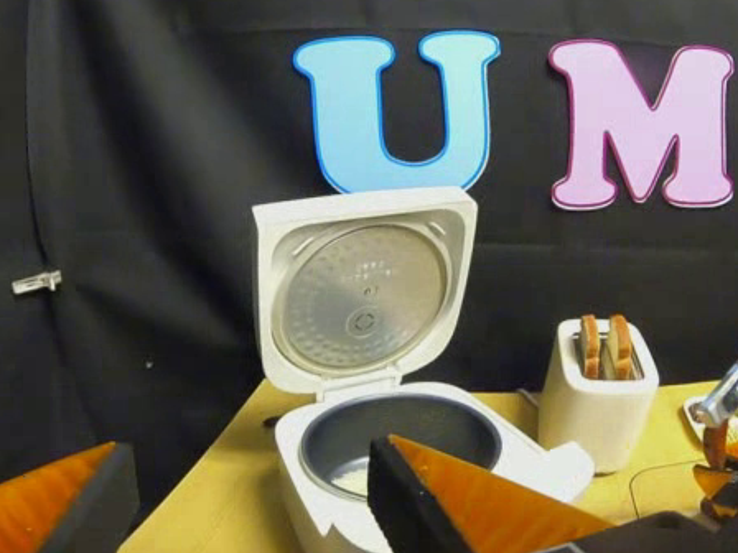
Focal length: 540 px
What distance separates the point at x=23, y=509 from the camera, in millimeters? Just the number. 92
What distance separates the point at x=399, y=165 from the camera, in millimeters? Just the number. 814
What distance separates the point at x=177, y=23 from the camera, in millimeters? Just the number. 756
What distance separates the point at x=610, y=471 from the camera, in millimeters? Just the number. 604
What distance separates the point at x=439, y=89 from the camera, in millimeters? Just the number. 771
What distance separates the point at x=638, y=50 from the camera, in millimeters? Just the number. 721
